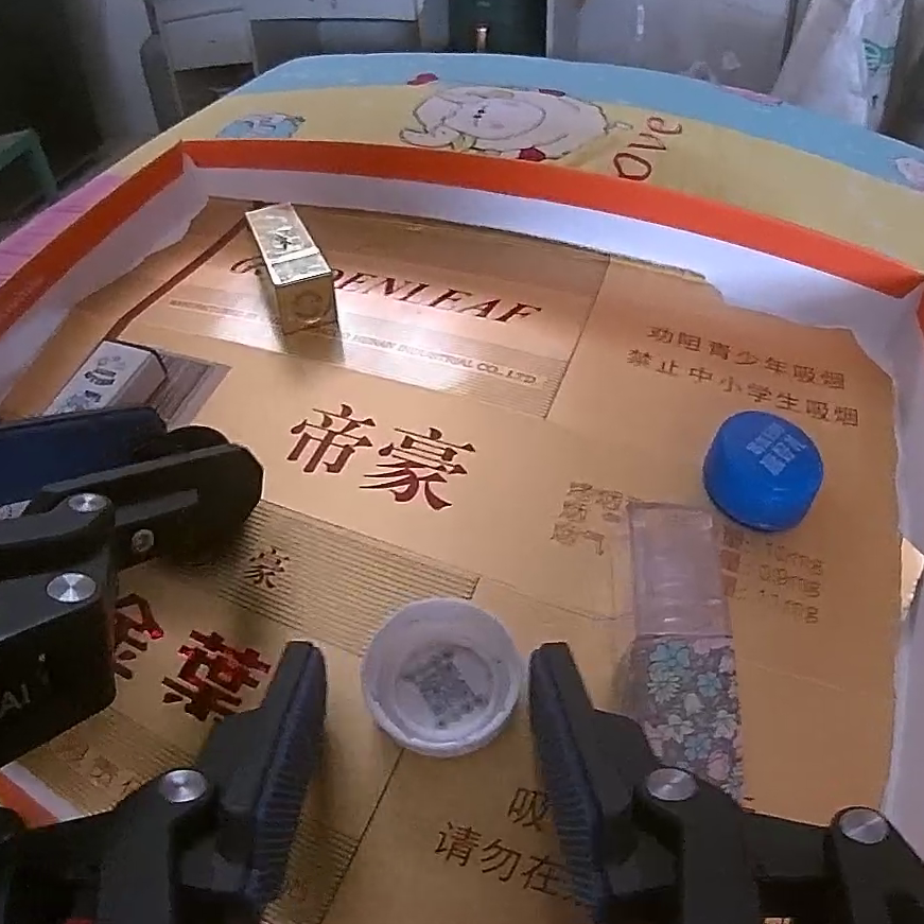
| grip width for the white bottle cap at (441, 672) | 3cm |
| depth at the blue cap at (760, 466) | 14cm |
